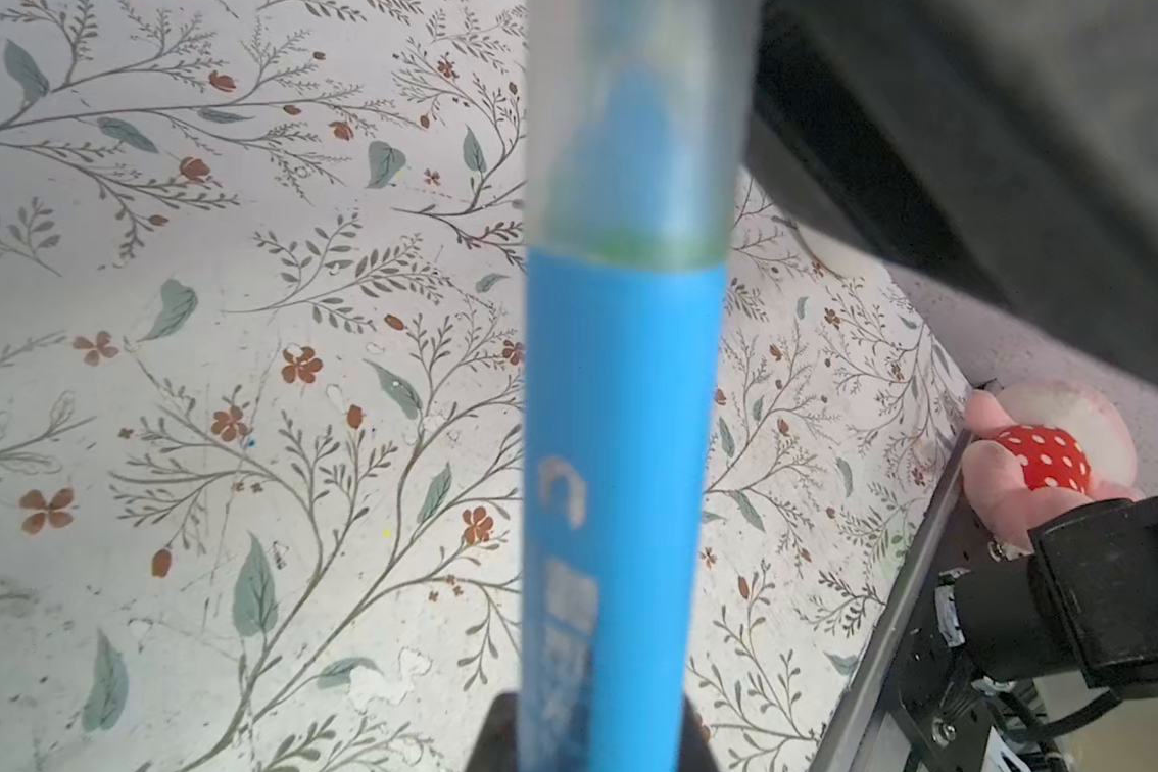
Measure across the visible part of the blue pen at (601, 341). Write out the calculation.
Actual span ≈ 1.4 cm
Endpoints: (525, 341), (719, 343)
Span in pixels = √((719 − 525)² + (343 − 341)²) = 194 px
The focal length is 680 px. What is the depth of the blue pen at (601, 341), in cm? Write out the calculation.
Distance = focal length × actual span / span in pixels = 680 × 1.4 / 194 = 4.9 cm
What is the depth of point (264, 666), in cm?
22.8
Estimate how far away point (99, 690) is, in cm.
20.2
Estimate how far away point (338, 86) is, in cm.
36.4
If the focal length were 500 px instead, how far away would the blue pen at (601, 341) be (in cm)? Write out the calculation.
Distance = focal length × actual span / span in pixels = 500 × 1.4 / 194 = 3.6 cm
